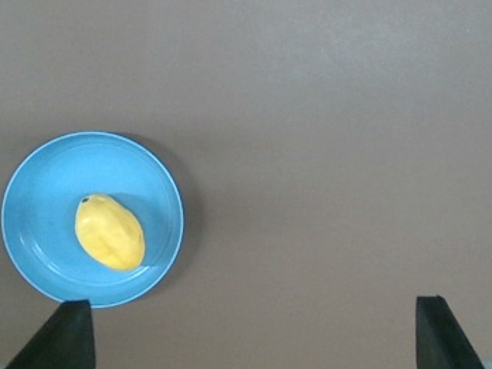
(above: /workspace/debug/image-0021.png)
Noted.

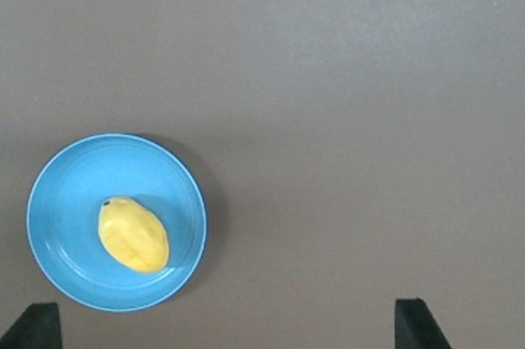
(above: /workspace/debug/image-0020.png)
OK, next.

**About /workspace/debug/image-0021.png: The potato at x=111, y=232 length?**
9.0 centimeters.

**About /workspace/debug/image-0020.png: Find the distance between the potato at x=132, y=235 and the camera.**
58.4 centimeters.

